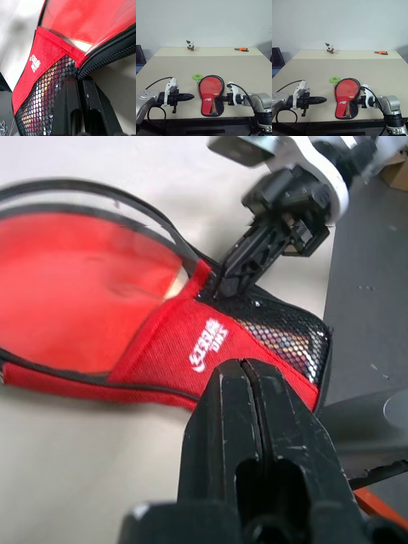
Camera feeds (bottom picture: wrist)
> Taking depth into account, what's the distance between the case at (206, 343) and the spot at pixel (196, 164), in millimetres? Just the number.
259
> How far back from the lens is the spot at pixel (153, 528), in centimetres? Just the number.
4.9
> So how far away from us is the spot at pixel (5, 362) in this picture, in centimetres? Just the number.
17.1
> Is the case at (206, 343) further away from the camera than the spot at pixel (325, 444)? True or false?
true
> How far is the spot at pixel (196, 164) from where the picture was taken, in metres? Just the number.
0.370
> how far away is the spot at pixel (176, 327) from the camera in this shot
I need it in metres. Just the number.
0.204
